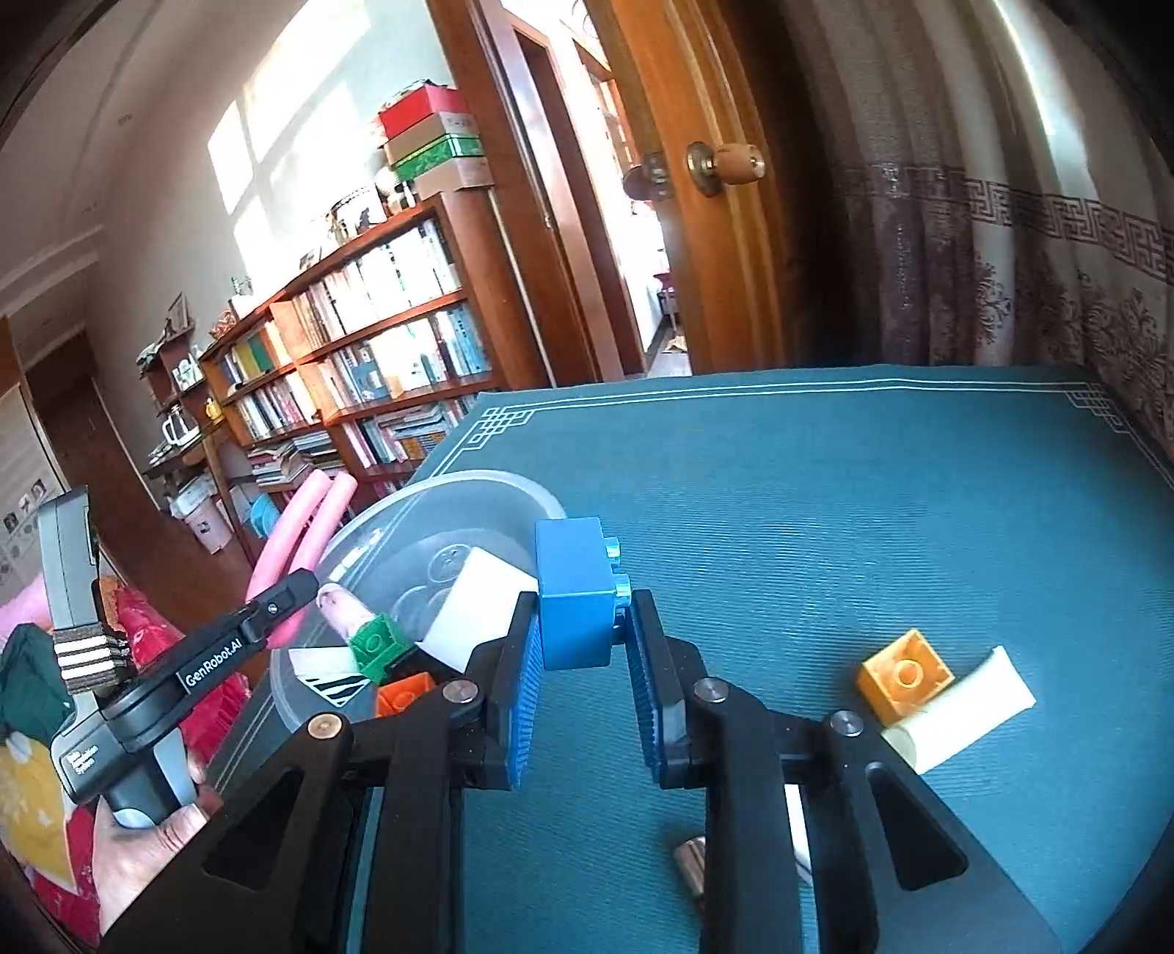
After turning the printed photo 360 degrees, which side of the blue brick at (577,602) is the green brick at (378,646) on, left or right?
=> left
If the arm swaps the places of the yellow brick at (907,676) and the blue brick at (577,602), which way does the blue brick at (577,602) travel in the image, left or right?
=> right
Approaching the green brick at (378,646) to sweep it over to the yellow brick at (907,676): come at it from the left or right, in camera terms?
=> left
